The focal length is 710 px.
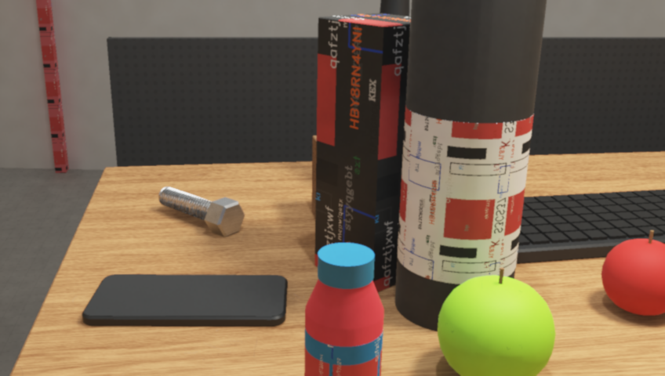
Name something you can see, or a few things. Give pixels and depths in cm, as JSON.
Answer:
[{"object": "bolt", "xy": [214, 213], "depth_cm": 65.4}, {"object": "bottle", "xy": [344, 315], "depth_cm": 36.5}, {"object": "box", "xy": [361, 135], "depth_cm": 52.8}, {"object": "phone", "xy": [188, 301], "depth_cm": 52.5}]

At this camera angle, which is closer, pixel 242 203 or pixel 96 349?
pixel 96 349

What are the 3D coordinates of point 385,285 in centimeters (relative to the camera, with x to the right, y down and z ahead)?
(4.2, 7.8, 56.6)

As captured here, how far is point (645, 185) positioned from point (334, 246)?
22.93 inches

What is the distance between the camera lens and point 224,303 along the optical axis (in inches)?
20.59

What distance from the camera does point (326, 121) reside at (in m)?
0.555

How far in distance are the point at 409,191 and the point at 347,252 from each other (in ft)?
0.433

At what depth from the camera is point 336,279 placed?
1.193 ft

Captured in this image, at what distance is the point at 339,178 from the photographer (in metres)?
0.557

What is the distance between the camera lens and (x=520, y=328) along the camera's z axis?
1.348 feet

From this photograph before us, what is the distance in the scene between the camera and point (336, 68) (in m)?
0.534

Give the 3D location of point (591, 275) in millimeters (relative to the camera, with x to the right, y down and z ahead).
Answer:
(220, 74, 600)

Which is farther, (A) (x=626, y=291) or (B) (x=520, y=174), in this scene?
(A) (x=626, y=291)

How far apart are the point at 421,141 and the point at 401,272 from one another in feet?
0.346

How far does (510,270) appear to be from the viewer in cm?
50.6

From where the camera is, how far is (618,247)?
53.5cm

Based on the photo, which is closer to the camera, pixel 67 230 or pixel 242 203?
pixel 242 203

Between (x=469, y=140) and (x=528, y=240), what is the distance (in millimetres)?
204
